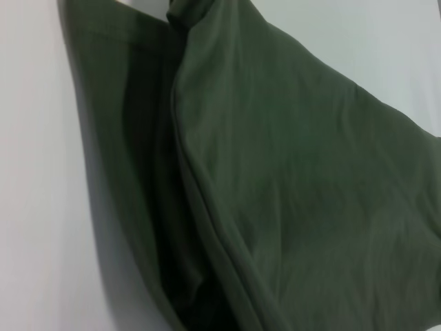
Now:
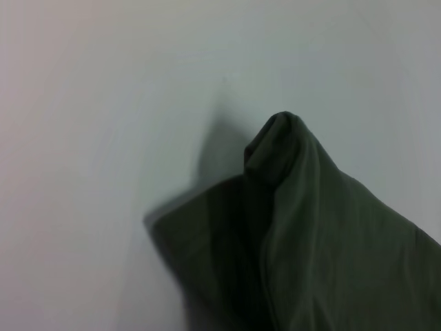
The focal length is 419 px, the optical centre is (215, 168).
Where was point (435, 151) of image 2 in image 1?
[376, 18]
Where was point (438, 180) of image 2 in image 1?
[380, 46]
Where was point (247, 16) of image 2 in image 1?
out of view
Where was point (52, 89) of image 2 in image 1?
out of view
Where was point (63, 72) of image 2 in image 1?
out of view
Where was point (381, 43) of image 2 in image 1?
out of view
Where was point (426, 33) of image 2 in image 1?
out of view
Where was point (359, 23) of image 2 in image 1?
out of view
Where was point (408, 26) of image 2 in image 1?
out of view
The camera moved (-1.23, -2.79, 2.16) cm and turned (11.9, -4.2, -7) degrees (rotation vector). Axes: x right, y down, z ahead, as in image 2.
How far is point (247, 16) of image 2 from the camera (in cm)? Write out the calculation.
Match in image 1: out of view, so can't triangulate
Depth ≈ 27.0 cm
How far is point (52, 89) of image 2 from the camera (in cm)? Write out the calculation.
Match in image 1: out of view, so can't triangulate
Depth ≈ 16.0 cm
